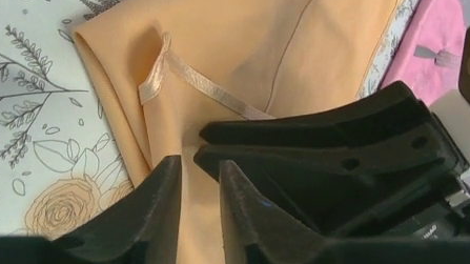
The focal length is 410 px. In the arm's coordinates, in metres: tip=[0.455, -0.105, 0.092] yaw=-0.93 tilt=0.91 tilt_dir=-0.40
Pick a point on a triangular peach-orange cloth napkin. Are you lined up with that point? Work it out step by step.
Triangular peach-orange cloth napkin: at (266, 29)
Where the gripper would land if lowered vertically: (87, 110)
Gap right in the picture ≈ 0.123 m
Gap up in the picture ≈ 0.017 m
Picture right, in the arm's axes = (cos(yaw), sin(yaw)) = (cos(-0.93), sin(-0.93)) = (0.598, -0.802)
Picture up, in the arm's axes = (-sin(yaw), cos(yaw)) = (0.802, 0.598)
Move = gap right × picture right + gap up × picture up = 0.123 × (0.598, -0.802) + 0.017 × (0.802, 0.598) = (0.087, -0.088) m
Goal = tip + move = (0.455, -0.105) + (0.087, -0.088) = (0.542, -0.193) m
Distance to move = √(0.087² + (-0.088)²) = 0.124 m
Lined up (within 0.02 m)? 0.124 ≥ 0.02, so no
